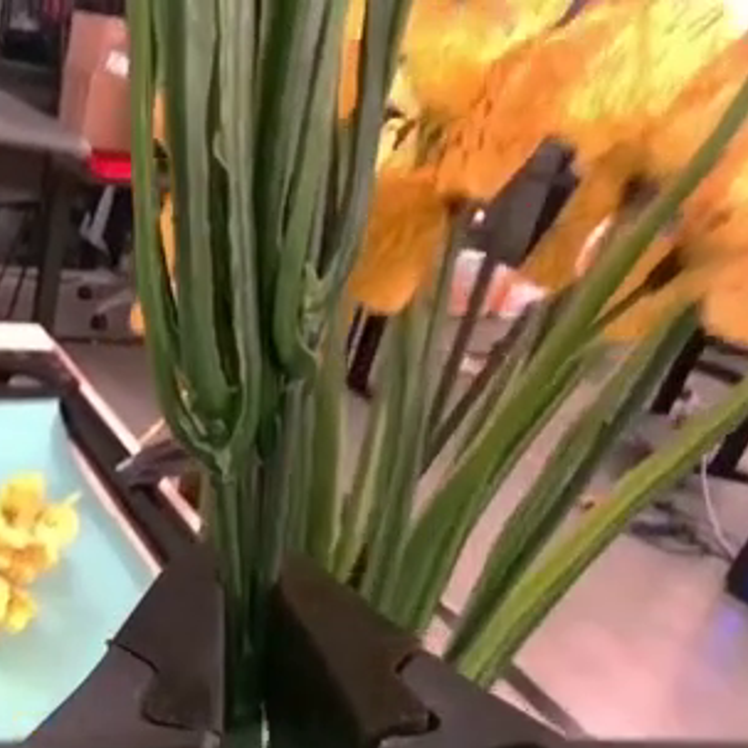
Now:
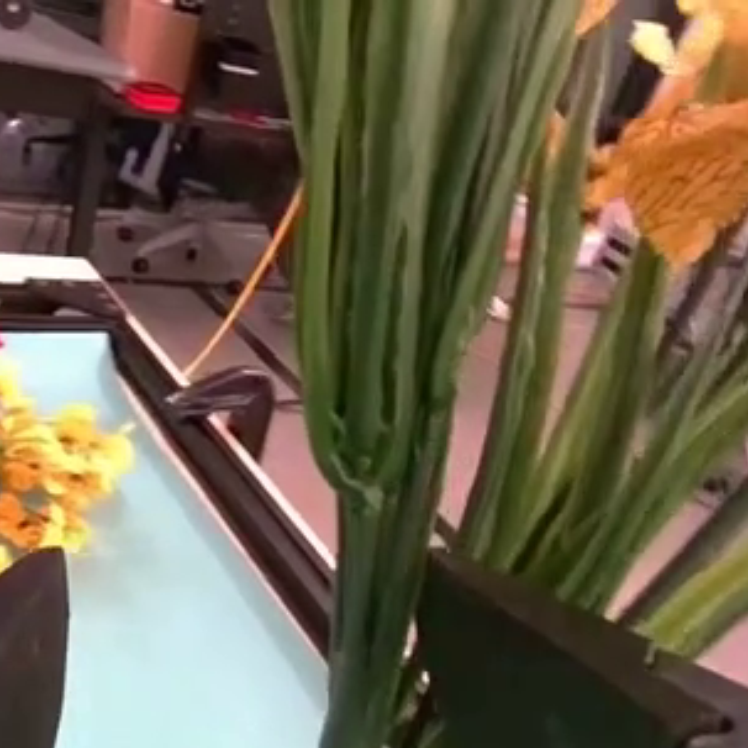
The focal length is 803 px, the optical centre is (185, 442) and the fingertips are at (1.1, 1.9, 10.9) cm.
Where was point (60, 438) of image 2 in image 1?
[4, 510]
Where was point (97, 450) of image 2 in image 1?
[42, 522]
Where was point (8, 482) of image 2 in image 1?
out of view
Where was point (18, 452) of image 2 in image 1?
out of view
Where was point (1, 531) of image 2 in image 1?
out of view
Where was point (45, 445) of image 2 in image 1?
out of view
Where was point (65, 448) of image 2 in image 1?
[9, 521]
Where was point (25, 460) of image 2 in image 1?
out of view
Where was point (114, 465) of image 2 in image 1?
[60, 536]
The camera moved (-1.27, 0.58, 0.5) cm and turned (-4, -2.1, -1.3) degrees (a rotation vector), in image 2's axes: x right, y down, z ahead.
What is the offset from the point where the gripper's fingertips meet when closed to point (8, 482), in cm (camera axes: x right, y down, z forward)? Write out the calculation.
Same point in image 1: out of view, so can't triangulate
Depth ≈ 35.4 cm
Right of the camera = (x - centre x) × depth / focal length = (8 - 185) × 35.4 / 803 = -7.8 cm
Down from the camera = (y - centre y) × depth / focal length = (482 - 442) × 35.4 / 803 = 1.8 cm
From the fingertips = (right, down, depth) - fingertips = (-7.8, 1.8, 35.4) - (1.1, 1.9, 10.9) = (-8.9, -0.1, 24.5) cm
Between the fingers? no
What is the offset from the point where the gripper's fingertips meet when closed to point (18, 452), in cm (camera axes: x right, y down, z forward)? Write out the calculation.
Same point in image 1: out of view, so can't triangulate
Depth ≈ 35.7 cm
Right of the camera = (x - centre x) × depth / focal length = (18 - 185) × 35.7 / 803 = -7.4 cm
Down from the camera = (y - centre y) × depth / focal length = (452 - 442) × 35.7 / 803 = 0.4 cm
From the fingertips = (right, down, depth) - fingertips = (-7.4, 0.4, 35.7) - (1.1, 1.9, 10.9) = (-8.5, -1.5, 24.8) cm
Between the fingers? no
